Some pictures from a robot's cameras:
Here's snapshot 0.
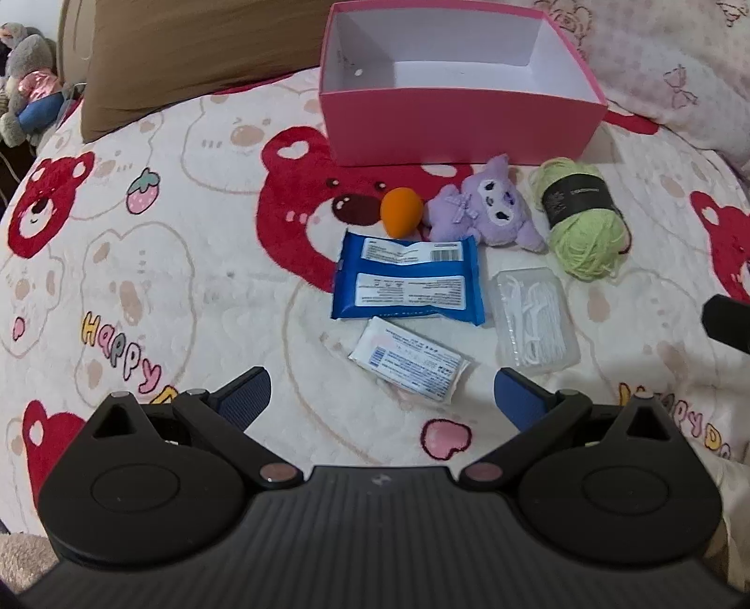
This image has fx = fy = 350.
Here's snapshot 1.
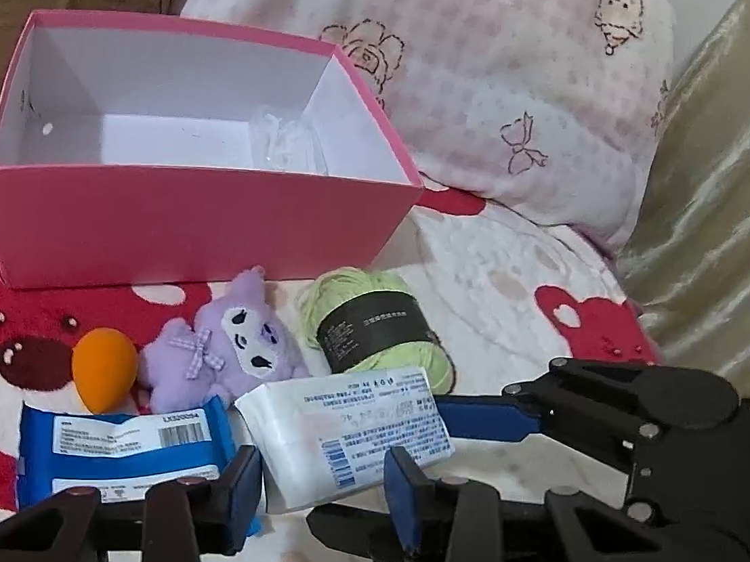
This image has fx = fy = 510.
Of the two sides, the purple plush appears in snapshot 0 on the right.
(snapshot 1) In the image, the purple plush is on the left.
